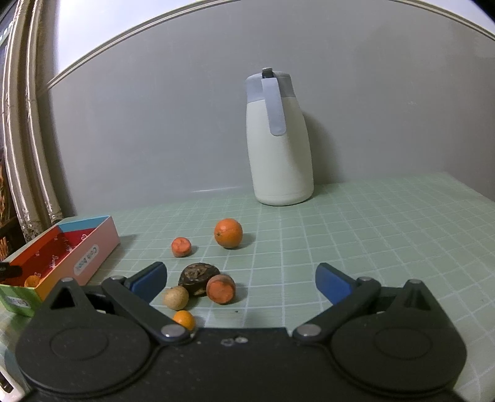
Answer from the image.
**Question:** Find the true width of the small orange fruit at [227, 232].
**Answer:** 4.1 cm

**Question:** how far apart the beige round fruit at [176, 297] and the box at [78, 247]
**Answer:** 19.3 cm

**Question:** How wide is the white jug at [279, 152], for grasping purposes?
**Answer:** 12.0 cm

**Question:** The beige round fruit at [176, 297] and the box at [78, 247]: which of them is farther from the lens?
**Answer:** The box

